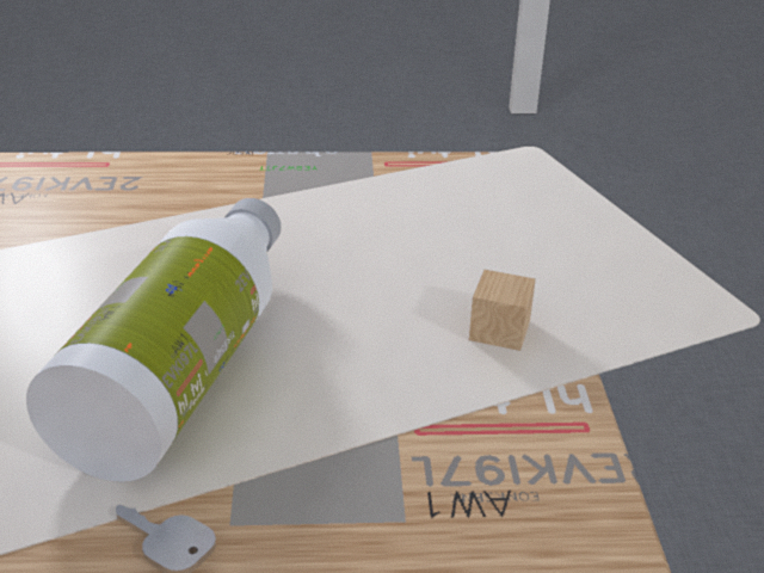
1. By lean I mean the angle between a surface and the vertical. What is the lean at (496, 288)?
90 deg.
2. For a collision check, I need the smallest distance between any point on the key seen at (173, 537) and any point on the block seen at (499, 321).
0.18m.
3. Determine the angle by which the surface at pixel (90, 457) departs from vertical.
0 deg.
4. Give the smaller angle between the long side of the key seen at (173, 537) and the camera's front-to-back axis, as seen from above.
57 deg.
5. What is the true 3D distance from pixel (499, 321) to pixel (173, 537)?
0.20m.
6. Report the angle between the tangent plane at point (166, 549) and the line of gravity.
90 deg.
